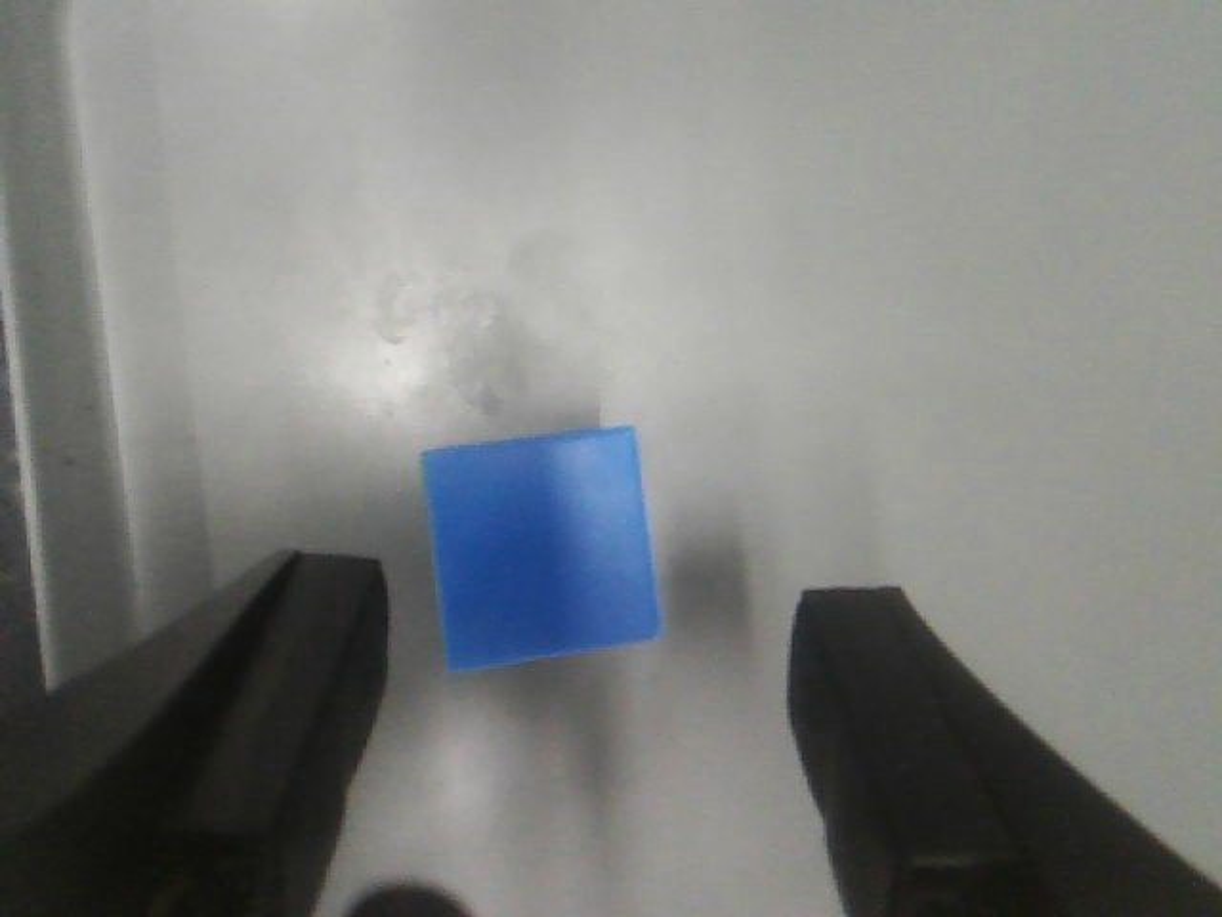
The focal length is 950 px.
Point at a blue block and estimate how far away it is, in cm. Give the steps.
Pixel: (541, 530)
Edges: (527, 439), (555, 654)
Size in the image = sqrt((555 - 527)**2 + (654 - 439)**2) = 217 px
Actual size ~ 3.5 cm
Depth = focal length * actual size / size in the image = 950 * 3.5 / 217 = 15.3 cm
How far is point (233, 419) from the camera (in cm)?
17.8
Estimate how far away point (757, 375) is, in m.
0.20
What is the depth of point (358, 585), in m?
0.11
